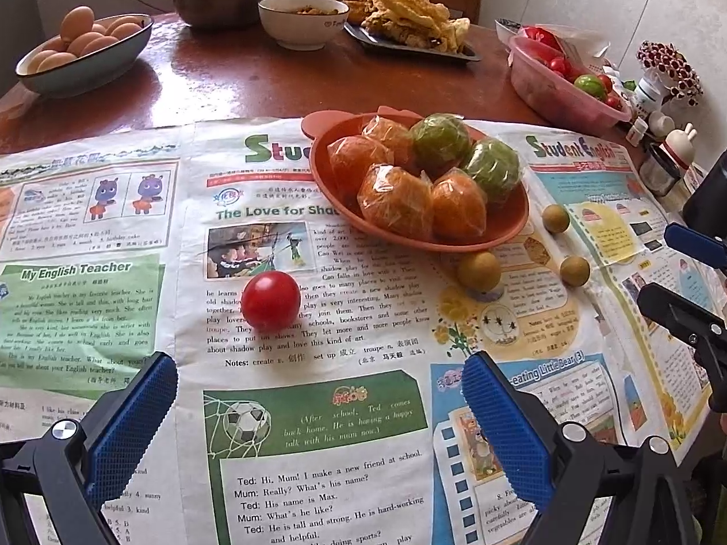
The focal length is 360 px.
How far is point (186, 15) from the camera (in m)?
0.390
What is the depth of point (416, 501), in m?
0.130
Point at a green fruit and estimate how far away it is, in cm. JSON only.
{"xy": [588, 82], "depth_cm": 31.2}
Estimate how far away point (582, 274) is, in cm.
19.8
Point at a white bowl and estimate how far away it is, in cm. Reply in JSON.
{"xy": [294, 30], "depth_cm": 34.8}
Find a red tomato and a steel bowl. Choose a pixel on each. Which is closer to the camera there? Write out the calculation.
Red tomato: at (271, 295), depth ≈ 16.1 cm
Steel bowl: at (210, 2), depth ≈ 36.1 cm
Compare the depths: 16.1 < 36.1
Closer: red tomato
